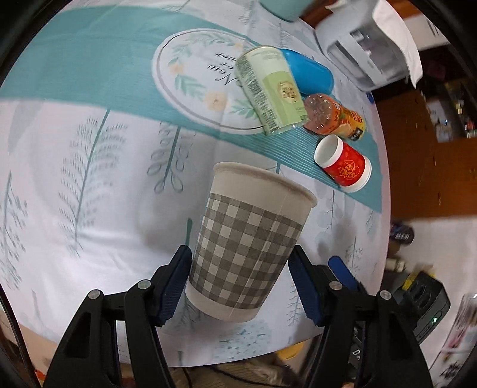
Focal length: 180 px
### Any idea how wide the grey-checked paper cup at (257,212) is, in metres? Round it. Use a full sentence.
The width of the grey-checked paper cup at (257,212) is 0.05 m.

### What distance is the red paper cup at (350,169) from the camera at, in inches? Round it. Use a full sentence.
The red paper cup at (350,169) lies at roughly 9 in from the camera.

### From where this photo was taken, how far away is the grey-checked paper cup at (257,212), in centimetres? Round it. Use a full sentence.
The z-distance from the camera to the grey-checked paper cup at (257,212) is 9 cm.

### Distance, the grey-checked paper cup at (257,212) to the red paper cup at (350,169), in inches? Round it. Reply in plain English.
Straight-line distance, the grey-checked paper cup at (257,212) to the red paper cup at (350,169): 8 in.

